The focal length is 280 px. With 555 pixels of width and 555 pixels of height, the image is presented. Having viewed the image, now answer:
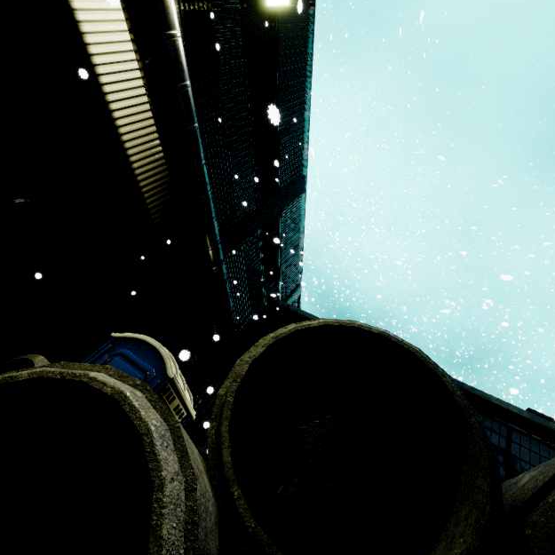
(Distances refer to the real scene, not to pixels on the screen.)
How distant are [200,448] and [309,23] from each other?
15.3m

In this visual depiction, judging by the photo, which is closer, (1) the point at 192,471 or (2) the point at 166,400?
(1) the point at 192,471

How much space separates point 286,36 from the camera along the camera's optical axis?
10499 millimetres

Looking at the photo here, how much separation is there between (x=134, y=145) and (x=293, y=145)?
27.1 feet

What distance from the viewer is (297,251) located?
1858 centimetres

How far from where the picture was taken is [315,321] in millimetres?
2769

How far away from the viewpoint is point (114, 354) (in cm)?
471

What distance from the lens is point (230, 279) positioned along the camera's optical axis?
13.0 m

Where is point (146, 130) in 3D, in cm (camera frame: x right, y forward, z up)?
(-333, 729, 376)

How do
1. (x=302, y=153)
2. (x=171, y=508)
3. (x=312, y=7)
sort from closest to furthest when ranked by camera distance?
(x=171, y=508), (x=312, y=7), (x=302, y=153)

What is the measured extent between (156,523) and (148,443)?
332 mm

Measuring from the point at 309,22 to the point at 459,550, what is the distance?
15045 mm

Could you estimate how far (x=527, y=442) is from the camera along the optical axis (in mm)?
7128

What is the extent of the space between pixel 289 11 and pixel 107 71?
7593 millimetres

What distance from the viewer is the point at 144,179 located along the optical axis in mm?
7700

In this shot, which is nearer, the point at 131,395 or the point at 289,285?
the point at 131,395

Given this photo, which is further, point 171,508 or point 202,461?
point 202,461

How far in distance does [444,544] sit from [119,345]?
16.2ft

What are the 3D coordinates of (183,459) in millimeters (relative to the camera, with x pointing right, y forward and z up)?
(-481, 1446, -935)

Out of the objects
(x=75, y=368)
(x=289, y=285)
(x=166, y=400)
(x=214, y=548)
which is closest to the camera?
(x=214, y=548)

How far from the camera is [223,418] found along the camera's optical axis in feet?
6.92

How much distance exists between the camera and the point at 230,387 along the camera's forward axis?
229cm

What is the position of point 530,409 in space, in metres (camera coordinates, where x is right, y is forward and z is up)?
(9.36, 10.48, -4.90)
